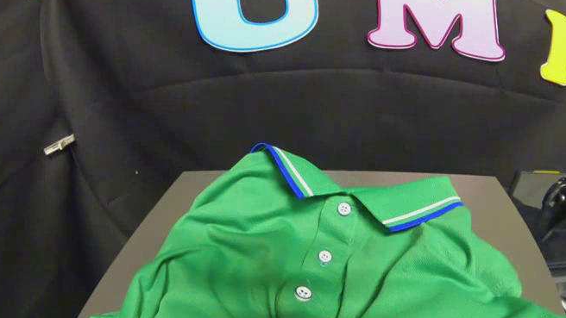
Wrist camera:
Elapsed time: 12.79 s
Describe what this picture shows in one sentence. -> A green polo shirt with a striped collar and white buttons lies on a grayish-brown tabletop in front of a black fabric backdrop decorated with colorful cutout letters.
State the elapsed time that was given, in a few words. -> 12.79 seconds
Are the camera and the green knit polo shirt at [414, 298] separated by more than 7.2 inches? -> Nope
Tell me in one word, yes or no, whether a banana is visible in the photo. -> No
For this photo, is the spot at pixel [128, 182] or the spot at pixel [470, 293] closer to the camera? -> The spot at pixel [470, 293]
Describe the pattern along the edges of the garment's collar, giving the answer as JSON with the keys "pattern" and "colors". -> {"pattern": "stripes", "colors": ["white", "blue"]}
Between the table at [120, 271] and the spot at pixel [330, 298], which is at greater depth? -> The table at [120, 271]
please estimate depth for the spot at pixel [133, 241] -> Approximately 8.6 inches
